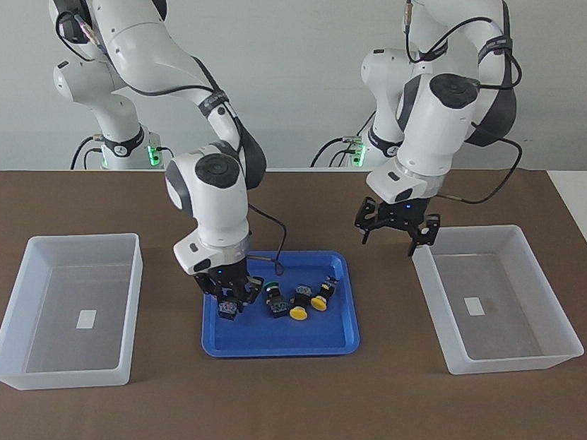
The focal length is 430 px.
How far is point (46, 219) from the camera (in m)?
1.12
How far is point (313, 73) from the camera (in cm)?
169.9
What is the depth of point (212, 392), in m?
0.87
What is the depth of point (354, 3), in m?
1.49
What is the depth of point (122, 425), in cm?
82.9
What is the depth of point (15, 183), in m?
1.20
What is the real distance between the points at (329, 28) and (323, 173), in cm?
65.7
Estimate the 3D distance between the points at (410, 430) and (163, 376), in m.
0.50
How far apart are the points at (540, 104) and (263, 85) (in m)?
1.20
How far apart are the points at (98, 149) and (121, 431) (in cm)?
88.7
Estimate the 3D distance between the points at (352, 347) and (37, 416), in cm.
64.1
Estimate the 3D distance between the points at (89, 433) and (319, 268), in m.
0.60
